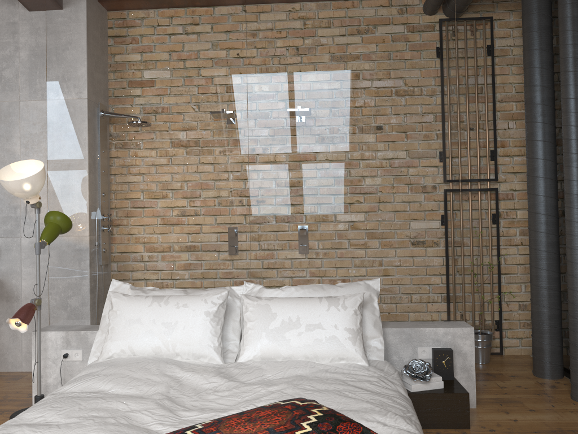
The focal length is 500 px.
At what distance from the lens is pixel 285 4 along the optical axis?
3.41 m

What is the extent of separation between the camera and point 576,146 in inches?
125

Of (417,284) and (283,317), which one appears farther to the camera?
(417,284)

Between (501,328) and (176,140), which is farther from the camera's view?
(501,328)

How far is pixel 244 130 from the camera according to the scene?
341 cm

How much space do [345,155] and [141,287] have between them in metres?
1.65

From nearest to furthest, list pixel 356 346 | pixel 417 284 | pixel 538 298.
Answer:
pixel 356 346 < pixel 417 284 < pixel 538 298

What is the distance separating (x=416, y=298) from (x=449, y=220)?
559mm

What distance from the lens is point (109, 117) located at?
3.47 metres

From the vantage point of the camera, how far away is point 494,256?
4.25 meters

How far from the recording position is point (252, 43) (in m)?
3.42

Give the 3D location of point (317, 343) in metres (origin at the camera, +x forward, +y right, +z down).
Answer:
(2.71, 0.15, 0.69)

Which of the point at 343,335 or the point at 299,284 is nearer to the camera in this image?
the point at 343,335

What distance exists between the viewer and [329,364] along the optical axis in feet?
8.82

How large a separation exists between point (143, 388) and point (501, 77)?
12.5 ft

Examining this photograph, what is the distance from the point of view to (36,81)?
4.16 meters

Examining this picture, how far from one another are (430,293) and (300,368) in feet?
3.85

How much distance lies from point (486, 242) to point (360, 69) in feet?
6.28

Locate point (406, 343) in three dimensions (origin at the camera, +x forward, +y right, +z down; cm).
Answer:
(312, 73, 79)

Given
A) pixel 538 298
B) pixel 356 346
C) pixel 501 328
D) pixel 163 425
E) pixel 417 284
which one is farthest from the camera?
pixel 501 328

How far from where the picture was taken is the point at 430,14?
3354 millimetres

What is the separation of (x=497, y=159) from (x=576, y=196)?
1.16 m

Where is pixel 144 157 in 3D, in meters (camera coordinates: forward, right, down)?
(3.44, -1.00, -0.41)
